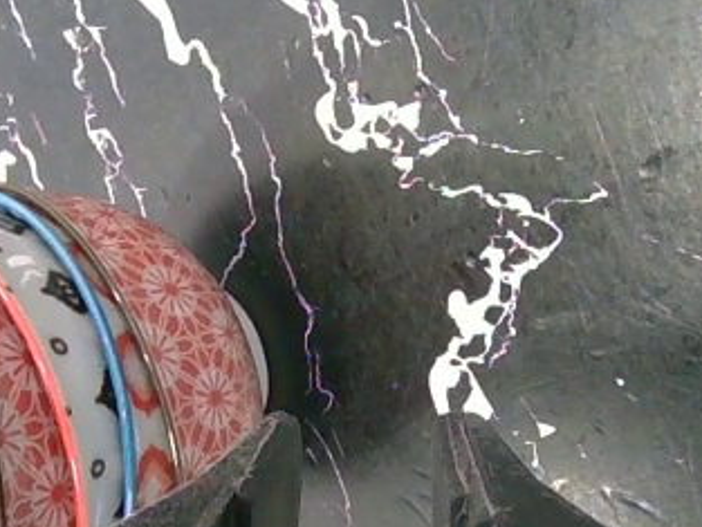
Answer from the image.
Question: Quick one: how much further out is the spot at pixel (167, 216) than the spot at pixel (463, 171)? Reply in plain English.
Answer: 7.4 centimeters behind.

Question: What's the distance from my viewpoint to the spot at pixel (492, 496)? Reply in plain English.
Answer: Roughly 9.8 centimeters.

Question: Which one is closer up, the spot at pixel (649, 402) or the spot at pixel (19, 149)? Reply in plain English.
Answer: The spot at pixel (649, 402) sits closer.

